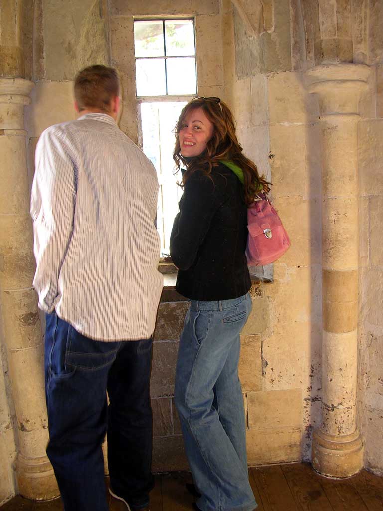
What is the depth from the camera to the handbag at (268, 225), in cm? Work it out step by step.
Edge pixels: (263, 194), (261, 266)
True size parallel to the image plane ~ 29.2 cm
Size in the image = sqrt((263 - 261)**2 + (266 - 194)**2) = 72 px
Focal length ~ 560 px
Distance from the camera = focal length * true size / size in the image = 560 * 29.2 / 72 = 227.1 cm
